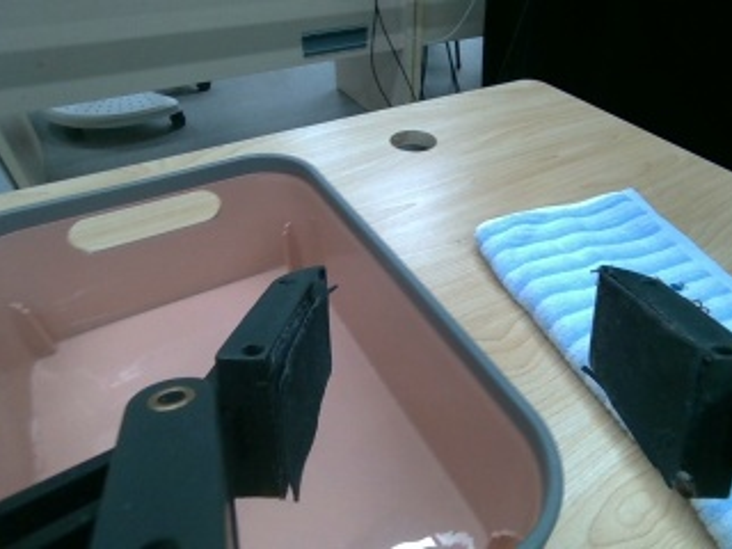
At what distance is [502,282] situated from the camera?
0.349m

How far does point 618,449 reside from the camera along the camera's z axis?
253 millimetres

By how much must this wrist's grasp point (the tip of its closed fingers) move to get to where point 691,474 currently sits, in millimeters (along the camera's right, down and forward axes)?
(28, 22, -43)

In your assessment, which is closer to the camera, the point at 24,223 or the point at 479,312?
the point at 24,223

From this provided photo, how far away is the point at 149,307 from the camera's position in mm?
334

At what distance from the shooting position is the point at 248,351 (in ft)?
0.243

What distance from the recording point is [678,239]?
1.180 feet

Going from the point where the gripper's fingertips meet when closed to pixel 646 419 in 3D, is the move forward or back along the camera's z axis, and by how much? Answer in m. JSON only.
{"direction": "back", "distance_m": 0.034}

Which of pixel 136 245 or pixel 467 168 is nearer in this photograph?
pixel 136 245

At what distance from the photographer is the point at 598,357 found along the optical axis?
0.094m

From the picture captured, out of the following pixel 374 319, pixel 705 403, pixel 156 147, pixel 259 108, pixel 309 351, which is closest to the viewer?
pixel 705 403

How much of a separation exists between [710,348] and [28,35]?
144.2 cm

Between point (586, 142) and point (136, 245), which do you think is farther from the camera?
point (586, 142)

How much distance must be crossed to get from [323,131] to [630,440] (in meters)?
0.418

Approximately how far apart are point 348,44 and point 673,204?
4.207 feet

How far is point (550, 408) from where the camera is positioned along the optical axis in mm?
274

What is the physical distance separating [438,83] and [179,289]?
1.748 m

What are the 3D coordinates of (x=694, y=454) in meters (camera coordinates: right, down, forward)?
(0.048, 0.026, 0.068)

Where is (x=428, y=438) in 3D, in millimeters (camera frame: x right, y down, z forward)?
(32, 83, 249)

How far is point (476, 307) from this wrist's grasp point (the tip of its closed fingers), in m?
0.231

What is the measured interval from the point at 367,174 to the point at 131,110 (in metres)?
1.532

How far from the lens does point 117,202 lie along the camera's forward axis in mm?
295

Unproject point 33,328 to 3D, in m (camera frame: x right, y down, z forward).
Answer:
(-0.186, 0.030, 0.295)

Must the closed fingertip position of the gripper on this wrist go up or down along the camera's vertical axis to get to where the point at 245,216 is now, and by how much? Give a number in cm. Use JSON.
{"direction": "up", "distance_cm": 4.5}

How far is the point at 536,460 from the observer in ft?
0.534

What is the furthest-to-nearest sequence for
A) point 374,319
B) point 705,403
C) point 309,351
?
1. point 374,319
2. point 309,351
3. point 705,403

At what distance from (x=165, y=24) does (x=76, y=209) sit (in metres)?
1.173
